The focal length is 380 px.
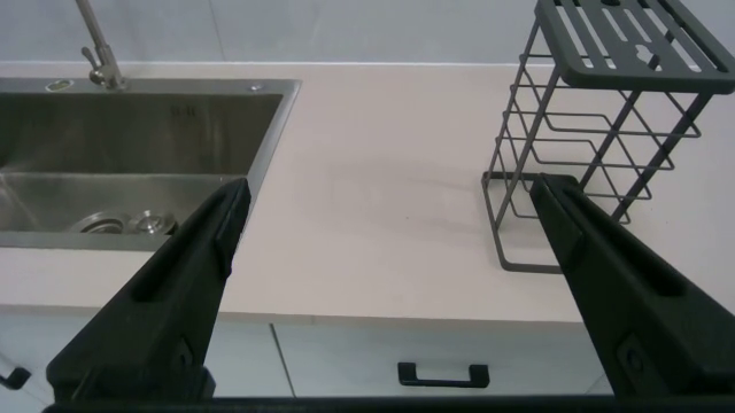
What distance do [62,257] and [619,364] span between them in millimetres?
448

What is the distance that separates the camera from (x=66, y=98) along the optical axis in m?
0.631

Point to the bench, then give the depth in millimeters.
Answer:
(380, 195), 420 millimeters

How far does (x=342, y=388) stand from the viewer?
440 millimetres

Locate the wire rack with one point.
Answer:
(603, 126)

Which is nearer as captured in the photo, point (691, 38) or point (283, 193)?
point (691, 38)

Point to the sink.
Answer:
(126, 138)

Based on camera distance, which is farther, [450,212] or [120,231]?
[120,231]

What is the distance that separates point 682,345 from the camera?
0.221ft

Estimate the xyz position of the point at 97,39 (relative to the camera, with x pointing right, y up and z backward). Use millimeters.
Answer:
(-433, 281, -598)

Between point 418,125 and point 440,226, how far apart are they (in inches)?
7.90

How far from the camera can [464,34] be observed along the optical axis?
0.672m

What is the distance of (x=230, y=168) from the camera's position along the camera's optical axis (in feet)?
2.261

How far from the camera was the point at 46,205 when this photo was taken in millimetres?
651

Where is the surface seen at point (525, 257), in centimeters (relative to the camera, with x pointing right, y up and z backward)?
(15.3, -4.3, -35.5)

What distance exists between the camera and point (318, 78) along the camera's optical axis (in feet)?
2.134

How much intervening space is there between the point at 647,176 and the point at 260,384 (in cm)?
45.6

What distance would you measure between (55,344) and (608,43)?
22.41 inches

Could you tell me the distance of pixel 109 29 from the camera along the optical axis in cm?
69.2

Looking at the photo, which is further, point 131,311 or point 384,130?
point 384,130
